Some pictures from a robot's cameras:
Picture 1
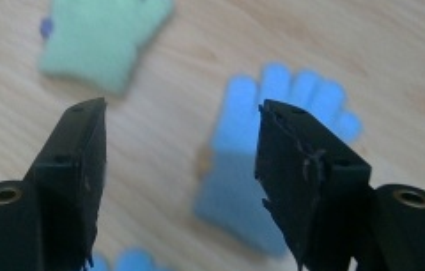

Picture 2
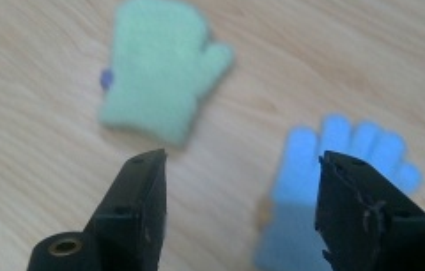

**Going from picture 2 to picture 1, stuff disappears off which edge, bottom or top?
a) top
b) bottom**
a) top

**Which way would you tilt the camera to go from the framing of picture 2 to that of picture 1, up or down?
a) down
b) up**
a) down

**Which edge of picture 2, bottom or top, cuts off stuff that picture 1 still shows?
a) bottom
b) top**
a) bottom

